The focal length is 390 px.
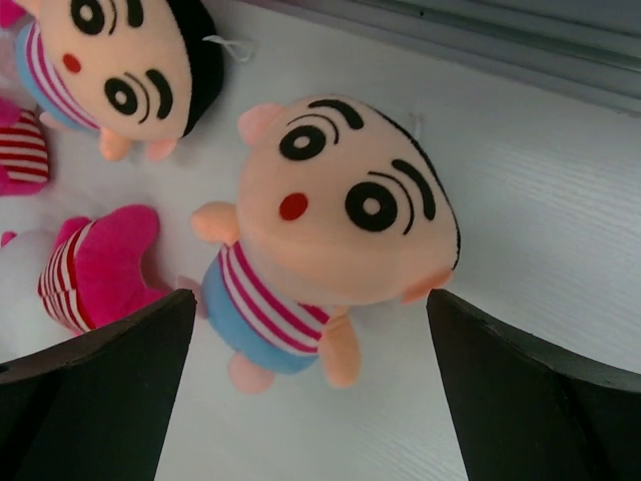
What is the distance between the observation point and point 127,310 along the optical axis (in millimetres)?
302

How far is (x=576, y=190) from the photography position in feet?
0.682

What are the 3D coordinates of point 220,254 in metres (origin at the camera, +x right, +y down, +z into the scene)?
(-0.060, 0.006, 0.238)

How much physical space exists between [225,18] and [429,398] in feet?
1.016

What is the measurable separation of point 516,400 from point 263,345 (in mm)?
161

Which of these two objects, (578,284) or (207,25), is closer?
(578,284)

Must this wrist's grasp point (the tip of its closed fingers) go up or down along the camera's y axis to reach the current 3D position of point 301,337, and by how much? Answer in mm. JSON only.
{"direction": "down", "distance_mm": 32}

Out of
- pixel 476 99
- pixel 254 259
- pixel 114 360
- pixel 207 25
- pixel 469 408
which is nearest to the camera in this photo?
pixel 114 360

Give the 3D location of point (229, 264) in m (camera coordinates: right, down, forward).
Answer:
(-0.052, 0.012, 0.227)

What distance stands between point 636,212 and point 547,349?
15.8 cm

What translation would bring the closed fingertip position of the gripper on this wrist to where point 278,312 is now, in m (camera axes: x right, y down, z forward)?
(-0.019, 0.017, 0.065)

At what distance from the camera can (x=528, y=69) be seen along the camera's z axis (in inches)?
8.39

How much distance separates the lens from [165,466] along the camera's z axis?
367mm

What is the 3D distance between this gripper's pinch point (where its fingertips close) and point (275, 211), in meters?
0.046

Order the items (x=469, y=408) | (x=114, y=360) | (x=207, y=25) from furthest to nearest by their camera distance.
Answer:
(x=207, y=25), (x=469, y=408), (x=114, y=360)

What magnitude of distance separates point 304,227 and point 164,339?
0.244 feet

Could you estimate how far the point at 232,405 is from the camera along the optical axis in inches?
12.71

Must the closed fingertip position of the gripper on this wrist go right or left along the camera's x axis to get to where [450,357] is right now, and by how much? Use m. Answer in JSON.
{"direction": "right", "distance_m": 0.046}

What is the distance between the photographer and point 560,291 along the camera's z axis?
215 mm

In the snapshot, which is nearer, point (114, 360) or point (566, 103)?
point (114, 360)

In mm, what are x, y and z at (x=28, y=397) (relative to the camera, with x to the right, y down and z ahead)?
(-48, 25, 63)

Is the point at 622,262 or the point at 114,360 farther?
the point at 622,262

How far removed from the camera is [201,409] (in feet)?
1.113

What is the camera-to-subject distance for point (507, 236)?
8.81 inches

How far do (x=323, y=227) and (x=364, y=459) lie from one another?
0.636 feet

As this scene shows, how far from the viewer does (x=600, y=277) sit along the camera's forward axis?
0.678ft

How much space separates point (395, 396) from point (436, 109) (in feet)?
0.607
